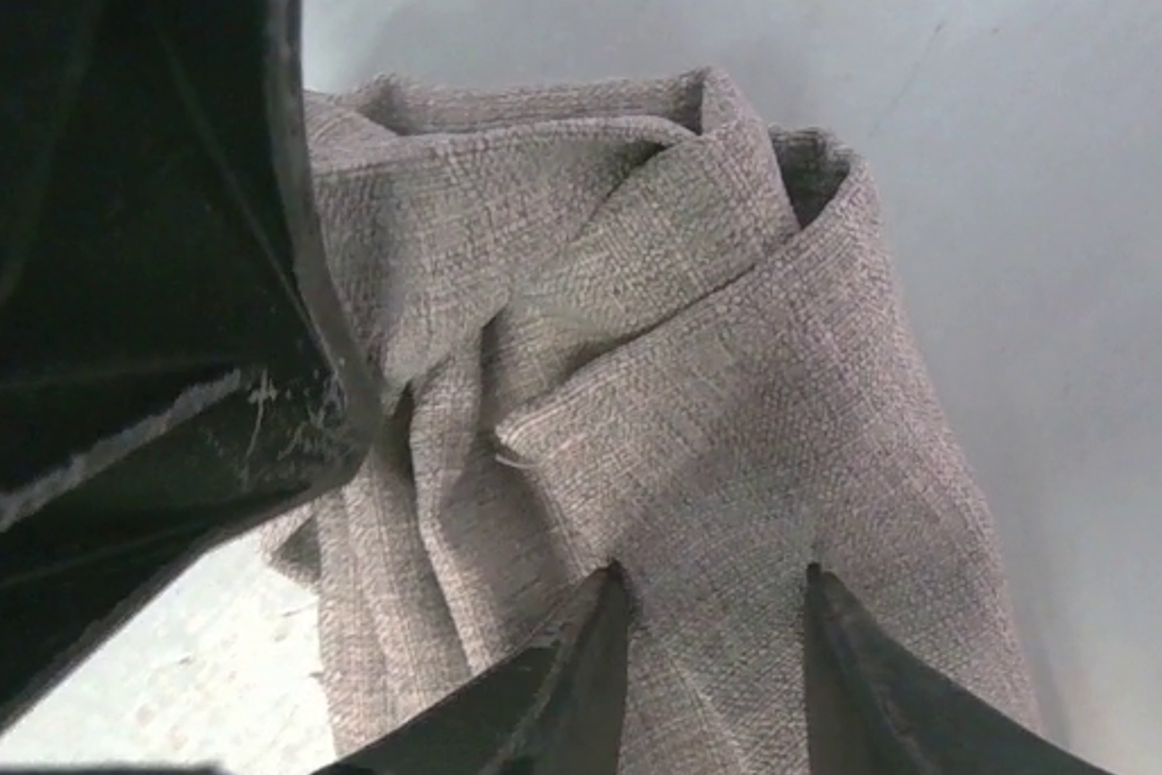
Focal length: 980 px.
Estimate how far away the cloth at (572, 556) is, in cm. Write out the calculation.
True size ≈ 9.8 cm
Edges: (320, 618), (961, 462)
Size in pixels = √((961 − 320)² + (618 − 462)²) = 660 px
Distance = focal length × true size ÷ size in pixels = 980 × 9.8 ÷ 660 = 14.6 cm
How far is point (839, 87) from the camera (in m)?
0.145
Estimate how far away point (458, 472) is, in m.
0.138
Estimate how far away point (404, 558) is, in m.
0.141
